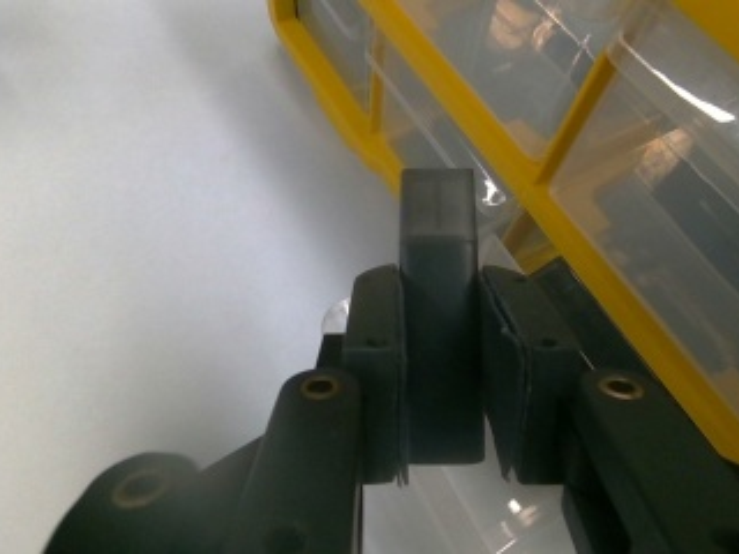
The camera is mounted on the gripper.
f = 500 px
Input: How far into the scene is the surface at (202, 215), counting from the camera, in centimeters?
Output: About 31.7 cm.
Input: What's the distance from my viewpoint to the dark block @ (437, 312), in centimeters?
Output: About 9.9 cm.
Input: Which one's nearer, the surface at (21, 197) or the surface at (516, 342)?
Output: The surface at (516, 342).
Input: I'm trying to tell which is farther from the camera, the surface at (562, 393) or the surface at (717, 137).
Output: The surface at (717, 137).
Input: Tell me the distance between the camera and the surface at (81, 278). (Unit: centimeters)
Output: About 29.8 cm.
